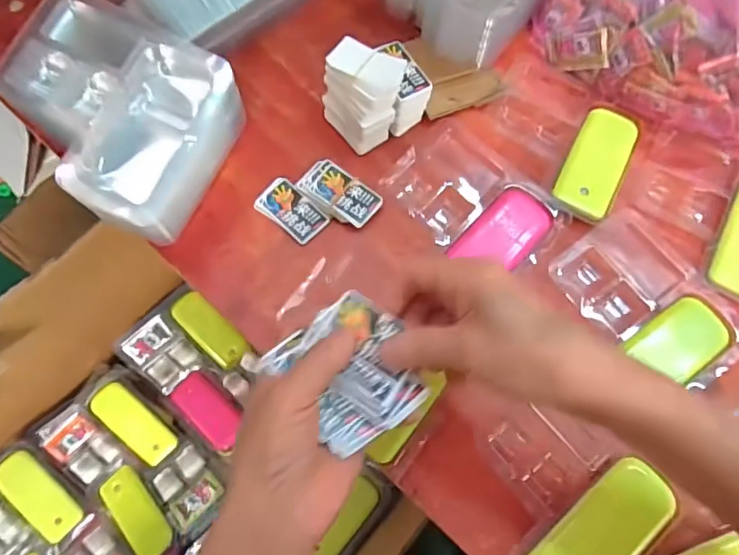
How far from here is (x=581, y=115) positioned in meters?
0.431

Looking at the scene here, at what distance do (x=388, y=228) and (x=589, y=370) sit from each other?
21.0cm

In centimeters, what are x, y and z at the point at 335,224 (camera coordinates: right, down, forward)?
(-2.6, -4.1, 39.7)

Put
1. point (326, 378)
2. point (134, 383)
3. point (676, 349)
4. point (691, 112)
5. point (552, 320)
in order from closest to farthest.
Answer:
point (552, 320), point (326, 378), point (676, 349), point (691, 112), point (134, 383)

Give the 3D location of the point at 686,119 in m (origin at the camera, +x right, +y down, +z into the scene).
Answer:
(0.256, -0.128, 0.410)

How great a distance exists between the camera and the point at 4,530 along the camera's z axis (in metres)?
0.552

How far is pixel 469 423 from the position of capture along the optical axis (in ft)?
1.115

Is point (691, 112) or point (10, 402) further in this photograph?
point (10, 402)

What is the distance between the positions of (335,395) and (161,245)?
18.8cm

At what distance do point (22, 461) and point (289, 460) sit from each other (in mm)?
494

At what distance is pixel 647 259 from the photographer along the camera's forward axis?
0.383 m

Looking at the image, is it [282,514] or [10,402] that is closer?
[282,514]

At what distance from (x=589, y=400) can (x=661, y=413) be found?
29 mm

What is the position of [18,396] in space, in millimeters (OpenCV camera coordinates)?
(-375, 127, 541)

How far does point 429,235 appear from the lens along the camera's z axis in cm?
39.2

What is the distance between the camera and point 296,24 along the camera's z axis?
1.513 ft

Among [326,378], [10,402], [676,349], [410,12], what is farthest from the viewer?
[10,402]

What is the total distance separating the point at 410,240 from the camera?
39.3 centimetres

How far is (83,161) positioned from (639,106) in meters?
0.426

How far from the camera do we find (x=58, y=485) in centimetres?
56.8

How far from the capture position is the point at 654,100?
0.409 m

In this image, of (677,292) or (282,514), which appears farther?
(677,292)

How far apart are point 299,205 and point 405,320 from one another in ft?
0.529
